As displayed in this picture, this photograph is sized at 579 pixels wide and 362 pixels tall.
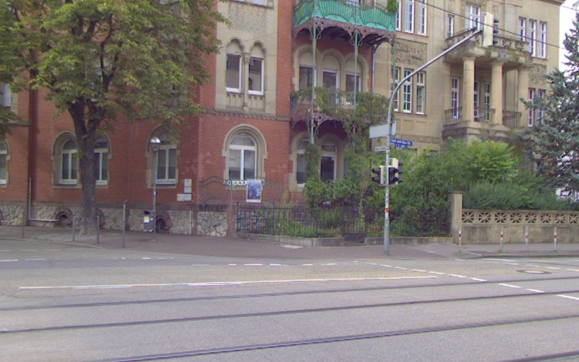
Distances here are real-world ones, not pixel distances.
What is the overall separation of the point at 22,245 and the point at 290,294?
1132 cm

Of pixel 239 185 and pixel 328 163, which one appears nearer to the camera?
pixel 239 185

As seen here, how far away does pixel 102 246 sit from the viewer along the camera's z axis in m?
17.2

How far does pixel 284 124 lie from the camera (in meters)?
26.1

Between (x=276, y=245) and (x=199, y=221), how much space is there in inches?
240

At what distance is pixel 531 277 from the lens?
11.4m

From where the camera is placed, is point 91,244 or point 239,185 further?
point 239,185

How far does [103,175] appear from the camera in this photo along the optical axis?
89.9 feet

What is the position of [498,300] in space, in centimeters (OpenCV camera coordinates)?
(319, 175, 867)

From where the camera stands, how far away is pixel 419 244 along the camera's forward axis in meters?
20.4

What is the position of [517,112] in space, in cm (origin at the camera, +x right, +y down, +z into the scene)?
(1236, -354, 3109)

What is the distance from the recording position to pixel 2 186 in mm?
29061

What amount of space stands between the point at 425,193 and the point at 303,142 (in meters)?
5.54

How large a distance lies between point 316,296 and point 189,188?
16.3 m

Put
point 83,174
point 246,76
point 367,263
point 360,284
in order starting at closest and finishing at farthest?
point 360,284, point 367,263, point 83,174, point 246,76

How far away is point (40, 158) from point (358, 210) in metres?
16.8

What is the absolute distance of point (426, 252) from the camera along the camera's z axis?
18585 millimetres

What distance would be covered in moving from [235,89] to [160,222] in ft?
22.2

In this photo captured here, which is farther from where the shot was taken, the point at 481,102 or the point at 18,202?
the point at 481,102

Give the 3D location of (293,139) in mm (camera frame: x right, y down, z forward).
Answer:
(188, -1887, 26434)

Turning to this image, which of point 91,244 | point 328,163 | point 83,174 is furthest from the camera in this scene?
point 328,163

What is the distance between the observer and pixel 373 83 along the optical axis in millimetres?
28710

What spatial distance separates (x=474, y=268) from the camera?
12.9 m
